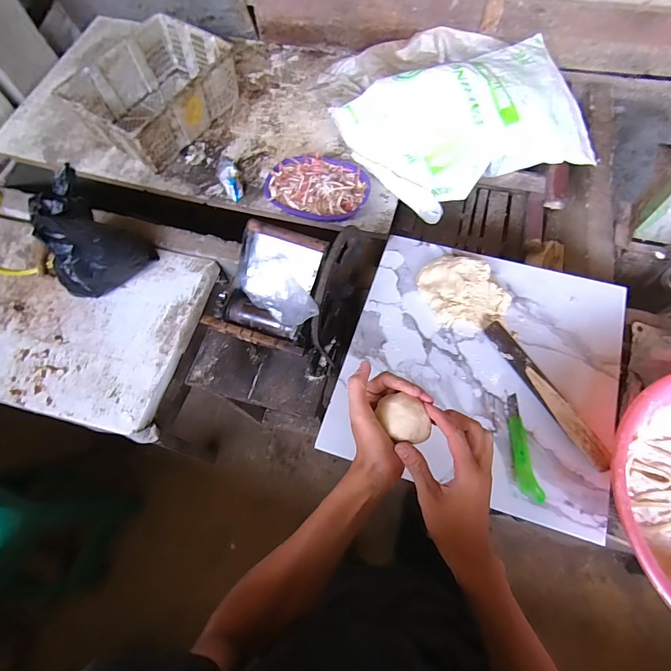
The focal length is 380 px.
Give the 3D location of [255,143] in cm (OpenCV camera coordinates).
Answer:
(-26.5, -64.6, 131.8)

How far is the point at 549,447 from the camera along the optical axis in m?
0.637

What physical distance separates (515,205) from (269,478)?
1.351 m

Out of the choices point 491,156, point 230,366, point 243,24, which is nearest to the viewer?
point 230,366

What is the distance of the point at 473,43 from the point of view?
136.5 centimetres

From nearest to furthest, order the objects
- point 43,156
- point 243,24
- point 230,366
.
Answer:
1. point 230,366
2. point 43,156
3. point 243,24

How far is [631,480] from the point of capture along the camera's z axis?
61.4cm

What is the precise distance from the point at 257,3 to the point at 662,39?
140.4 centimetres

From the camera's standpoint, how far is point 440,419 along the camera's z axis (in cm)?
37.7

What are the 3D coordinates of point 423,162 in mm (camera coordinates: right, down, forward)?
(263, -508, 1132)

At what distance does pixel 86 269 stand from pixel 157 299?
18.3 centimetres

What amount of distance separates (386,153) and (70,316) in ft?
3.366

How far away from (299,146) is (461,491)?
49.32 inches

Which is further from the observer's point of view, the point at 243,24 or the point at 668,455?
the point at 243,24

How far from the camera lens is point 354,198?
1.115 m

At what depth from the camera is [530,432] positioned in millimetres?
657

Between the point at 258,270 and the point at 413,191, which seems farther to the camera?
the point at 413,191

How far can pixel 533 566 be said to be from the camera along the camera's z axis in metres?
1.309

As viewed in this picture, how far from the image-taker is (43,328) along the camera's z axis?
1.093 m

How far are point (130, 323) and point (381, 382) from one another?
0.923 m

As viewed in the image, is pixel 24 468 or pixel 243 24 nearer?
pixel 24 468

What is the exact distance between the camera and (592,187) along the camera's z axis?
1137 mm

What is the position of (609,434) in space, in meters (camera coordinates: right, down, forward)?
(0.479, 0.173, 0.634)
